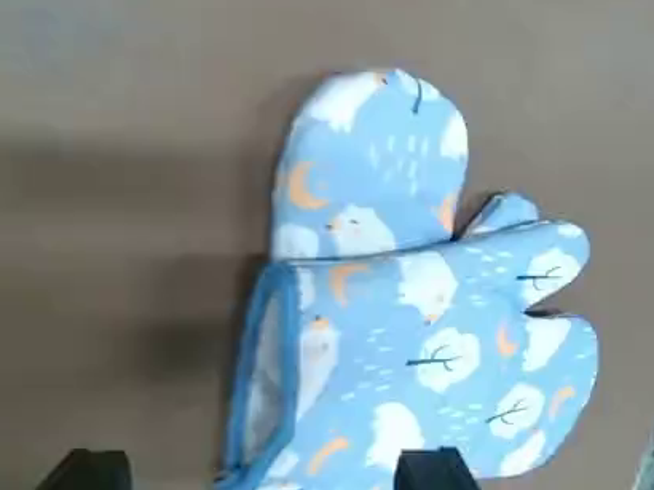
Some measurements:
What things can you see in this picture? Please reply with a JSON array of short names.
["patterned oven mitt", "patterned oven mitt", "brown surface", "two dark gripper tips"]
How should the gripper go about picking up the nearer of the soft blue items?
Pinch a fold of the fabric or the blue trimmed edge of its opening and lift gently, since it is soft and will flex.
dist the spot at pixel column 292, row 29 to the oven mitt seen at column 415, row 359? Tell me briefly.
About 17.7 centimeters, straight-line.
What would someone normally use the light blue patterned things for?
They are normally worn to protect the hands when holding hot pots, pans or dishes.
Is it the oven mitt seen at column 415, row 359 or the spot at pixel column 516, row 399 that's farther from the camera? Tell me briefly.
The spot at pixel column 516, row 399.
